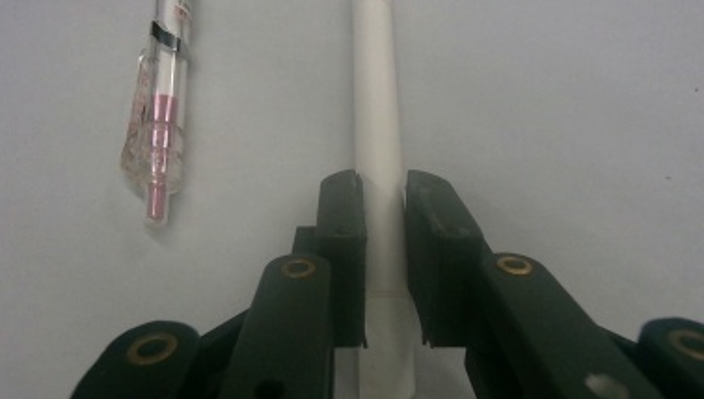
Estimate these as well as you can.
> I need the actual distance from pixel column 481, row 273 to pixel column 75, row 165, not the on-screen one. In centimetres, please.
Roughly 11.6 centimeters
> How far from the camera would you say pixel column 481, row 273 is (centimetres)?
Roughly 6.9 centimeters
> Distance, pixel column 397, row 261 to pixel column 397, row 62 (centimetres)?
Roughly 7.2 centimeters
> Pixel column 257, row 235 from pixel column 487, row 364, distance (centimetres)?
Roughly 6.7 centimeters
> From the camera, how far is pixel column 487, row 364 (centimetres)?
Roughly 6.8 centimeters
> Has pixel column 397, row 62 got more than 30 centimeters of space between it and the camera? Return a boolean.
False
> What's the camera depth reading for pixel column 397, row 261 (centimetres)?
Roughly 8.6 centimeters
